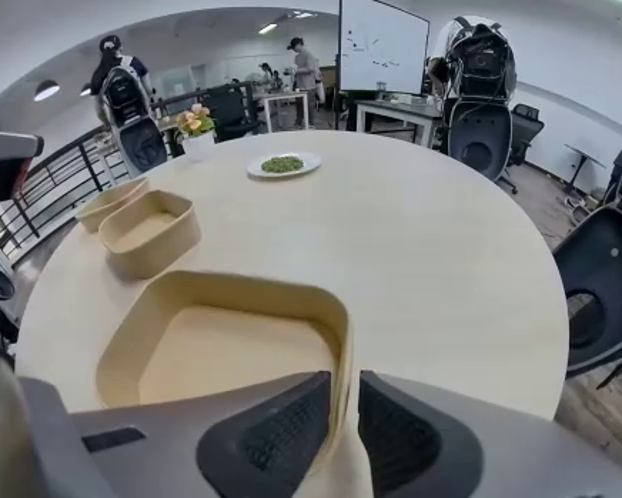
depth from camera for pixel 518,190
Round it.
About 193 cm from the camera.
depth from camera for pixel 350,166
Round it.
About 44 cm from the camera.
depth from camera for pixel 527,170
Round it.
About 248 cm from the camera.
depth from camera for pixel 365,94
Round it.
About 191 cm from the camera.
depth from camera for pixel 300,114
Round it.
About 393 cm from the camera.
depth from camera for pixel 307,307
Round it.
About 15 cm from the camera.
